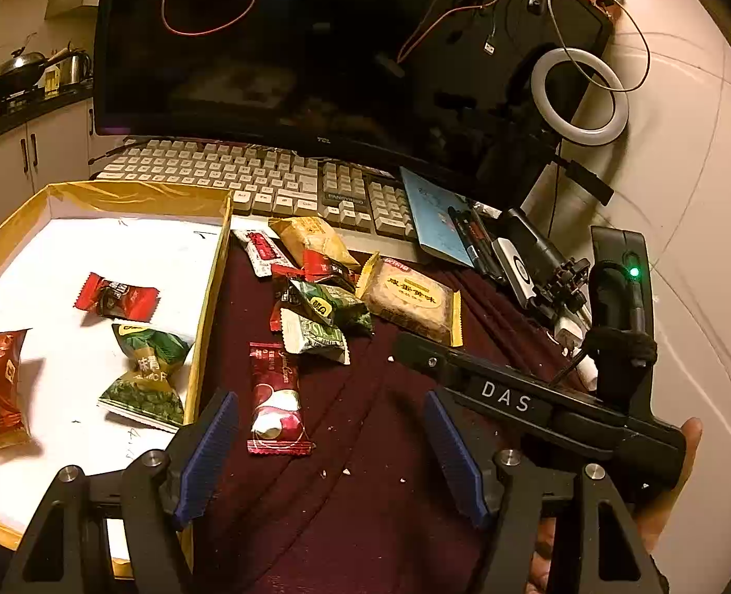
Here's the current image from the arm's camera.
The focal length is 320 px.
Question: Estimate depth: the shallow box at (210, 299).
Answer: 16.9 centimetres

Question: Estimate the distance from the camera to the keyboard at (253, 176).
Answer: 34.1 centimetres

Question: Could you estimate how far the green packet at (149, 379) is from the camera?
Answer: 12.5 centimetres

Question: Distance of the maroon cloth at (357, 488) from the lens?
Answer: 15.1 centimetres

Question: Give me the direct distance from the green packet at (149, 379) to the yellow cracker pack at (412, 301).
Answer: 20.4 centimetres

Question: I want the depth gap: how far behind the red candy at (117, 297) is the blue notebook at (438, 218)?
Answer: 23.4 centimetres

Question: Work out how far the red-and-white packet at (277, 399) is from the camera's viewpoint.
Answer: 16.6 centimetres

